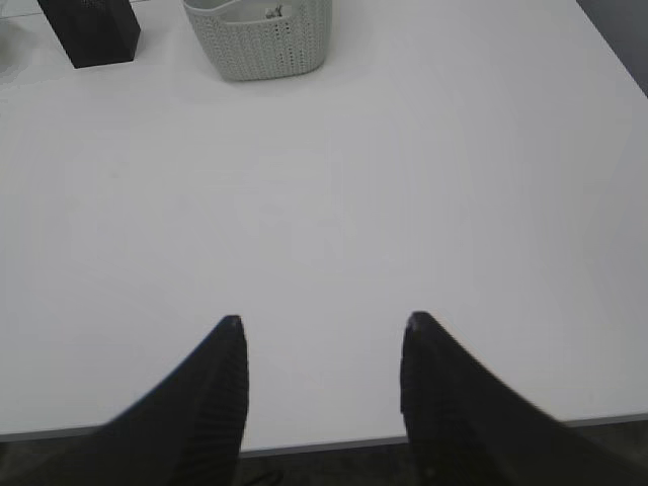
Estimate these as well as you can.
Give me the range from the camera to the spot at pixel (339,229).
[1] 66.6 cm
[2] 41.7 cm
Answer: 2
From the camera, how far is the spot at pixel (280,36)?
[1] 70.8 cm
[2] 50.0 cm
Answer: 2
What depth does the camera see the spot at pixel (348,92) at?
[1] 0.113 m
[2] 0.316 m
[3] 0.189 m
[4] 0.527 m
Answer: 4
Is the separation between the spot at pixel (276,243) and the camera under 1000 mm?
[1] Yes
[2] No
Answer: 1
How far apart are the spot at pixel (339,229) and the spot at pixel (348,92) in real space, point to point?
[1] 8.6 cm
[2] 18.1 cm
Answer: 2
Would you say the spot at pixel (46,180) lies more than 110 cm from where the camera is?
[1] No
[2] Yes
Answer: 1
